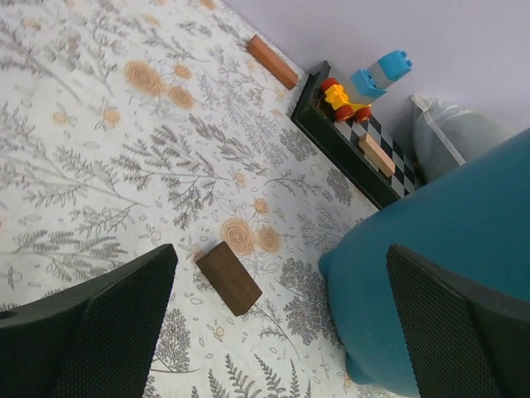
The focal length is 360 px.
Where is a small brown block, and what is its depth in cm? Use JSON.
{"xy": [220, 267], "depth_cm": 30.2}
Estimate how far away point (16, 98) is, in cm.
25.6
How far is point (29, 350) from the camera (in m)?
0.065
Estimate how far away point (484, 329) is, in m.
0.079
